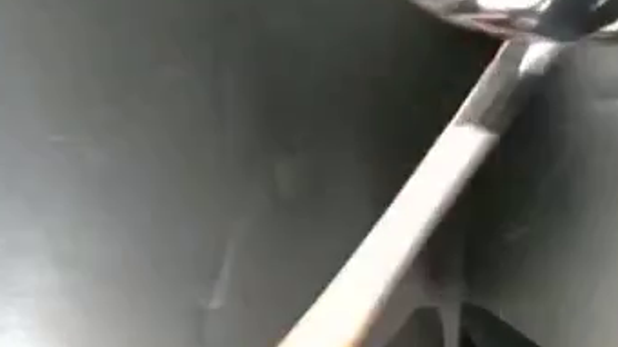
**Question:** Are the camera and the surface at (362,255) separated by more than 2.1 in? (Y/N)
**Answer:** Y

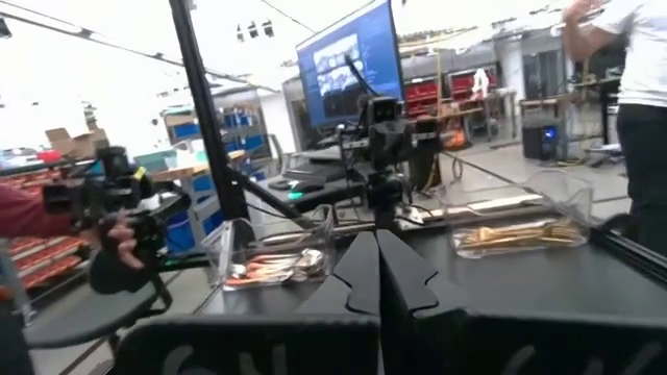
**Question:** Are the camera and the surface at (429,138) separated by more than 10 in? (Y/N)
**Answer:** Y

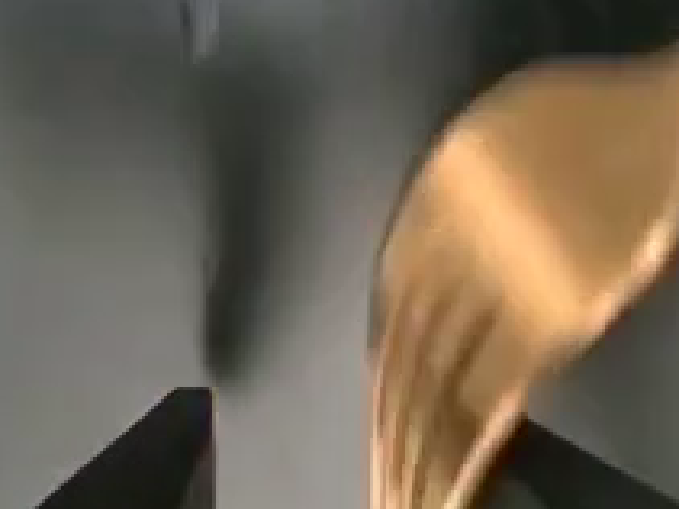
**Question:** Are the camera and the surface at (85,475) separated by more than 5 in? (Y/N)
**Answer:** N

